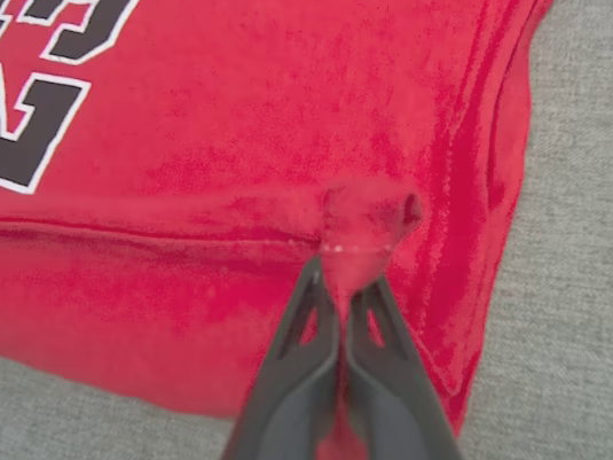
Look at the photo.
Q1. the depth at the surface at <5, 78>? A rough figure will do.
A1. around 21 cm

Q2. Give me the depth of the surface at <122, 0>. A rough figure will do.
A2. around 21 cm

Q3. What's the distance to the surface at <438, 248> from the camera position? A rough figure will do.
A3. around 14 cm

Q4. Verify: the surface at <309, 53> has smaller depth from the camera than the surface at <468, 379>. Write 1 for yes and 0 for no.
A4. 0

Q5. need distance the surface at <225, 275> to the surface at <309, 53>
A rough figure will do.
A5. around 8 cm

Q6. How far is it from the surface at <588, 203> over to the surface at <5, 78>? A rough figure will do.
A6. around 20 cm

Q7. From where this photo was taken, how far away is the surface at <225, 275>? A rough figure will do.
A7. around 15 cm

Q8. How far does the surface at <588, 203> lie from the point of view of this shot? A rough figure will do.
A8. around 14 cm

